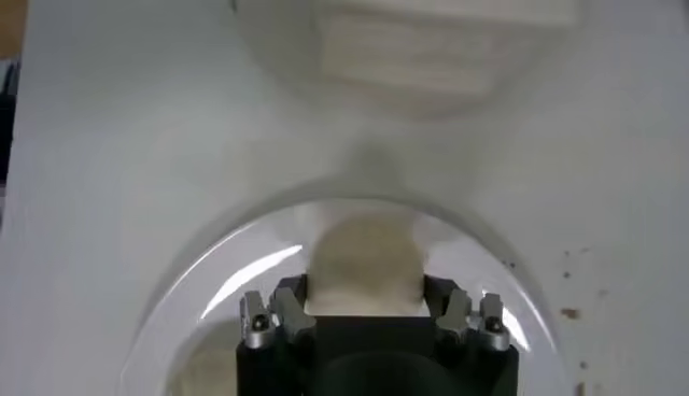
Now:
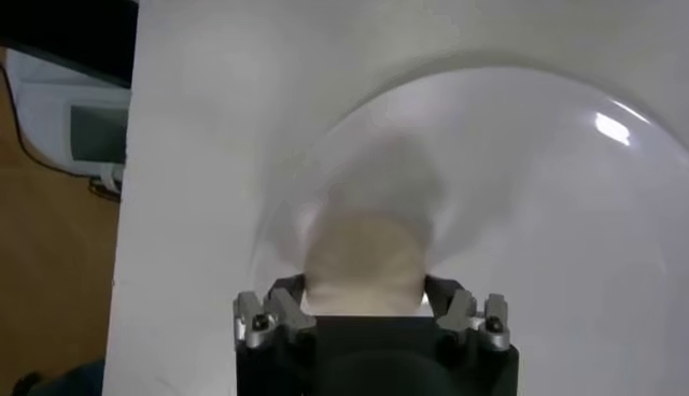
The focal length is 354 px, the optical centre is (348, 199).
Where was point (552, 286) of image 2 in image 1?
hidden
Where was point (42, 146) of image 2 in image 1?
out of view
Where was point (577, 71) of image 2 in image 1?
[393, 185]
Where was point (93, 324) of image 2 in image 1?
out of view
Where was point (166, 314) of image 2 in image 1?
out of view
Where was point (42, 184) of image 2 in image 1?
out of view
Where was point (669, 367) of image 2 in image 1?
out of view
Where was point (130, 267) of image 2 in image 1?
out of view
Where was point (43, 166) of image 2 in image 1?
out of view
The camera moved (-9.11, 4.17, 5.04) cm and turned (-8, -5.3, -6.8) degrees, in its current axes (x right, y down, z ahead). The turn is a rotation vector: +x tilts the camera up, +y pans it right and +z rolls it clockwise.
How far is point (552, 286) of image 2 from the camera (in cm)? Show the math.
Same point in image 1: hidden, so can't triangulate
Depth by eye ≈ 24.0 cm
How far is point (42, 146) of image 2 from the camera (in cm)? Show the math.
Same point in image 1: out of view, so can't triangulate
Depth by eye ≈ 76.9 cm
